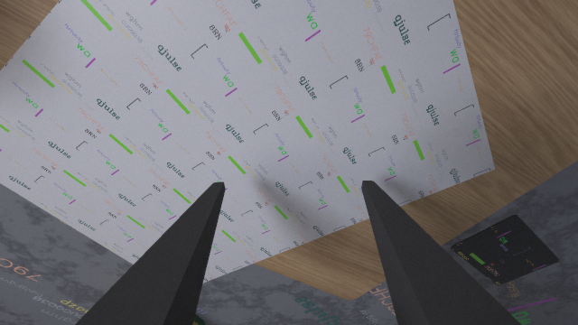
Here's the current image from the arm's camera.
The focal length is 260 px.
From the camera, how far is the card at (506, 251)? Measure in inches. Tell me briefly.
Roughly 8.5 inches from the viewpoint.
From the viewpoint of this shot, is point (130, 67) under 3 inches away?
no
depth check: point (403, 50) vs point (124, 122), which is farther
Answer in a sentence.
Point (124, 122) is further.
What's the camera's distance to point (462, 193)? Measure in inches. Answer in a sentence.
The camera is 7.1 inches from point (462, 193).
